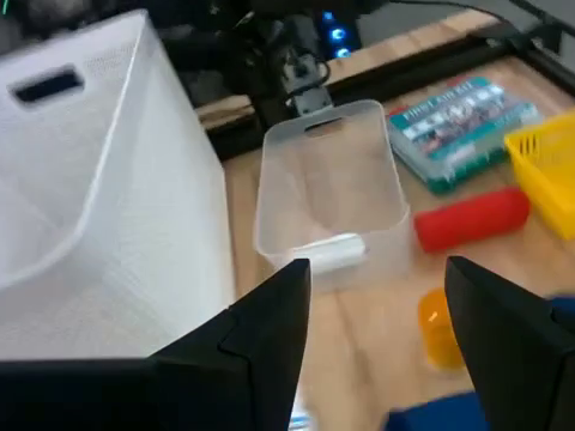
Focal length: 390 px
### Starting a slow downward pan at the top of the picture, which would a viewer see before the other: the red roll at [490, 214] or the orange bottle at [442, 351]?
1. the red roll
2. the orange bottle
1.

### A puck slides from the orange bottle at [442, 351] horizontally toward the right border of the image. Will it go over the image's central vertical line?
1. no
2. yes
1.

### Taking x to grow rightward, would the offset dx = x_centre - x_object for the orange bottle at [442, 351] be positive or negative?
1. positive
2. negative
2.

